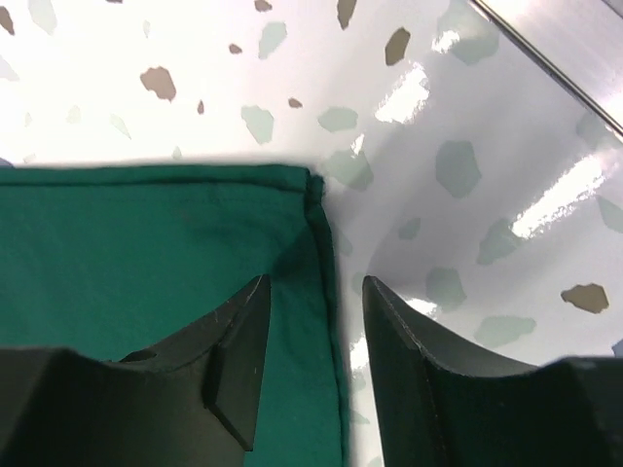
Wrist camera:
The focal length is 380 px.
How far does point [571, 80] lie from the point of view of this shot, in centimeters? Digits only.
10.9
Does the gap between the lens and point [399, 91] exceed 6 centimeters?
yes
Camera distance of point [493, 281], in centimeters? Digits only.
13.7
